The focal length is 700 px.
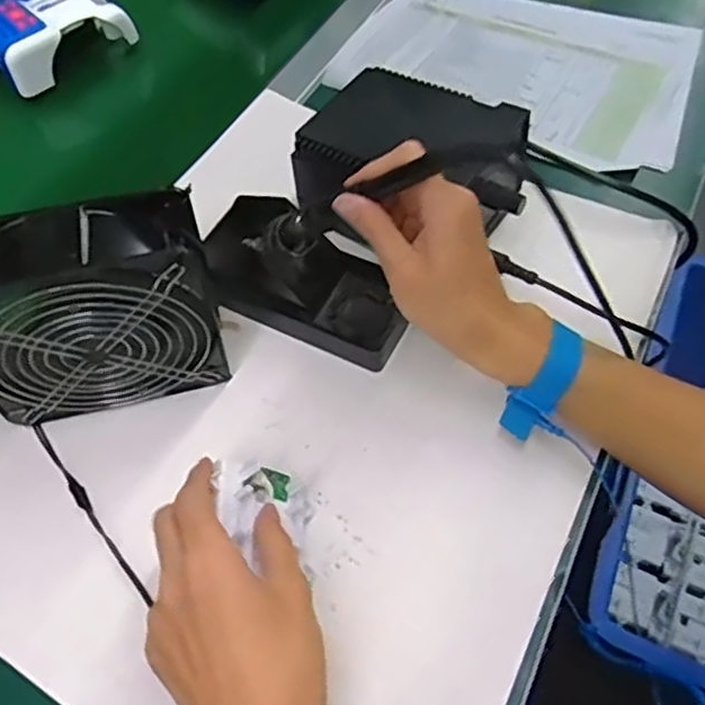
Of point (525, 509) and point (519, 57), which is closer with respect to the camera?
point (525, 509)

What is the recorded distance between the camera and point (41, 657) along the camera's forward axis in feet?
1.308

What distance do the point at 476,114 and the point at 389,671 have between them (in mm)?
373

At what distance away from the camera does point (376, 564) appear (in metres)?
0.431

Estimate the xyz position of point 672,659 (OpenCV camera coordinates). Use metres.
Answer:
(0.230, 0.219, 0.548)

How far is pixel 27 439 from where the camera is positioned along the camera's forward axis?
0.462 metres

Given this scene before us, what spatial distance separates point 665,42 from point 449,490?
0.491 m

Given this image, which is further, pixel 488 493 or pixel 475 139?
pixel 475 139

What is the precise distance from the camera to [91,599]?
413 mm

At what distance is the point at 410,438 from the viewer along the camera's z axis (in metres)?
0.461

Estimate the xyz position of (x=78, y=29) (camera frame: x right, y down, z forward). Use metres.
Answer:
(-0.273, -0.320, 0.654)

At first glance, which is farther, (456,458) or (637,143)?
(637,143)

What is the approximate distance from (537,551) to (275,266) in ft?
0.785

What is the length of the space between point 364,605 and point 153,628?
5.07 inches

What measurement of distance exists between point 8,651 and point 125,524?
0.293ft

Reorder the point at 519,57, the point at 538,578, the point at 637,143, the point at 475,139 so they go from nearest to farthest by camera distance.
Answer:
1. the point at 538,578
2. the point at 475,139
3. the point at 637,143
4. the point at 519,57

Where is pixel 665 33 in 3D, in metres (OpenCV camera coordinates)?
(0.295, -0.303, 0.658)

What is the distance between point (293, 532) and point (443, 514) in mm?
92

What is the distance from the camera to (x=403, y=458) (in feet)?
1.497

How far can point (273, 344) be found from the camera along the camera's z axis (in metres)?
0.503

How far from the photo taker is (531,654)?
415 mm

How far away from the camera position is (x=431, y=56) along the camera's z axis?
657 millimetres

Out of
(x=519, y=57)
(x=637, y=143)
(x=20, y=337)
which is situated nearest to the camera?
(x=20, y=337)
